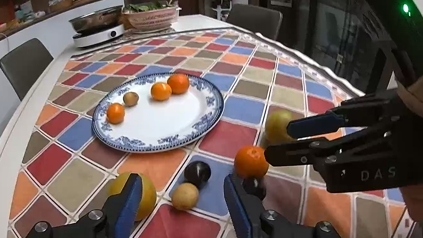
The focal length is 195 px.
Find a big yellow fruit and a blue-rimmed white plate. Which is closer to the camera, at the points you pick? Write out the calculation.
Big yellow fruit: pixel (149, 194), depth ≈ 17.1 cm
Blue-rimmed white plate: pixel (166, 119), depth ≈ 29.9 cm
Depths: 17.1 < 29.9
Closer: big yellow fruit
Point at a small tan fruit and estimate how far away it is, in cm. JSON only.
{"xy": [185, 196], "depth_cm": 17.9}
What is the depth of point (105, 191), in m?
0.211
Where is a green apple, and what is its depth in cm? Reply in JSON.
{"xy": [277, 126], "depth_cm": 22.0}
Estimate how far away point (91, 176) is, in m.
0.228
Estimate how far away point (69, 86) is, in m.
0.447
